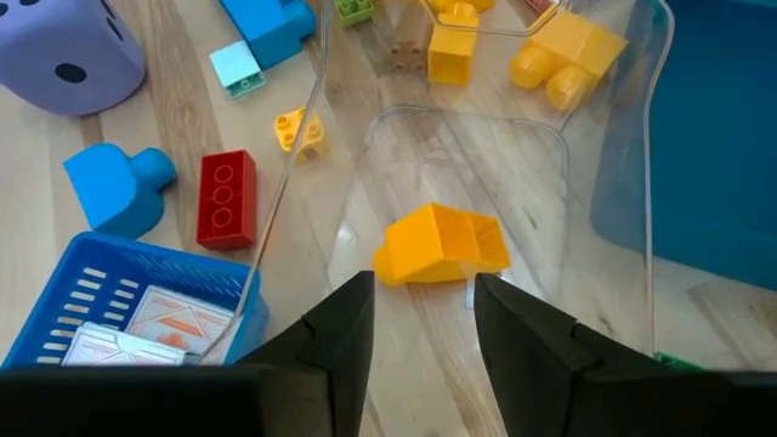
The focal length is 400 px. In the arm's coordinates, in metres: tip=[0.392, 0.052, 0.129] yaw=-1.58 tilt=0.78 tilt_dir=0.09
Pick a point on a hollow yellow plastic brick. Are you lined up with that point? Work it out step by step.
Hollow yellow plastic brick: pixel (443, 247)
Spot straight below the gripper: (428, 346)
Offset right in the image ≈ 0.010 m
Offset up in the image ≈ 0.042 m
Image right, in the arm's axes = (cos(yaw), sin(yaw)) = (cos(-1.58), sin(-1.58)) = (-0.009, -1.000)
Image up, in the arm's axes = (-sin(yaw), cos(yaw)) = (1.000, -0.009)
Move = offset right · image right + offset up · image up = 0.010 · (-0.009, -1.000) + 0.042 · (1.000, -0.009) = (0.042, -0.010) m
Target = tip + move = (0.392, 0.052) + (0.042, -0.010) = (0.434, 0.042) m
Distance to move = √(0.042² + (-0.010)²) = 0.043 m
Lined up (within 0.02 m)? 0.043 ≥ 0.02, so no
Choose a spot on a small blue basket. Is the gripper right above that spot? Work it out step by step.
Small blue basket: pixel (109, 266)
Spot straight below the gripper: (428, 346)
Offset right in the image ≈ -0.186 m
Offset up in the image ≈ 0.041 m
Image right, in the arm's axes = (cos(yaw), sin(yaw)) = (cos(-1.58), sin(-1.58)) = (-0.009, -1.000)
Image up, in the arm's axes = (-sin(yaw), cos(yaw)) = (1.000, -0.009)
Move = offset right · image right + offset up · image up = -0.186 · (-0.009, -1.000) + 0.041 · (1.000, -0.009) = (0.043, 0.186) m
Target = tip + move = (0.392, 0.052) + (0.043, 0.186) = (0.435, 0.238) m
Distance to move = √(0.043² + 0.186²) = 0.191 m
Lined up (within 0.02 m)? 0.191 ≥ 0.02, so no
